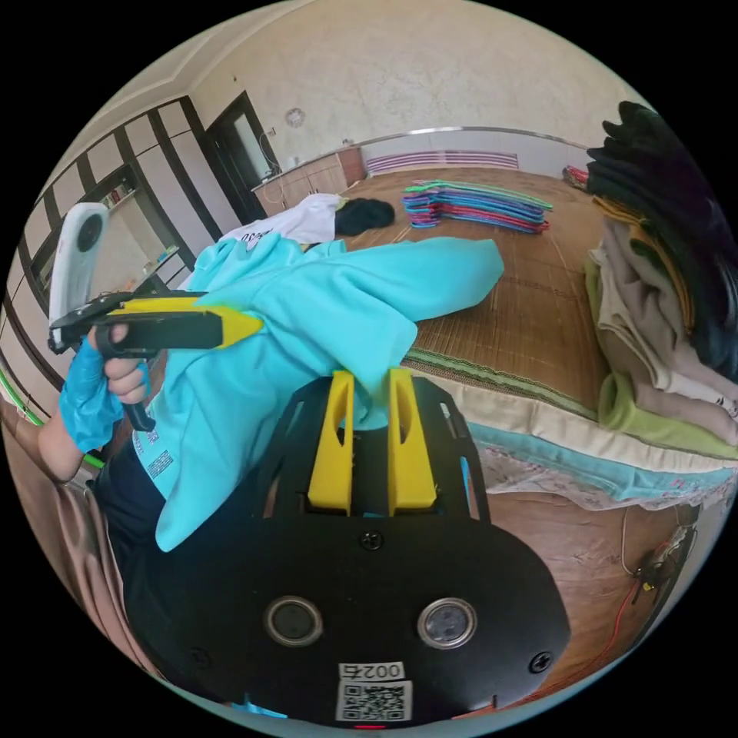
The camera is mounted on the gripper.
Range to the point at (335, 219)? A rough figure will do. I'd say 23 in.
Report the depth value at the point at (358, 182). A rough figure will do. It's roughly 61 in from the lens.
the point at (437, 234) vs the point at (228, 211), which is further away The point at (228, 211) is deeper.
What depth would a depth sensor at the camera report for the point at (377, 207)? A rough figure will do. 21 in, roughly.
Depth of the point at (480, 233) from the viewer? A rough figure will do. 17 in from the camera.
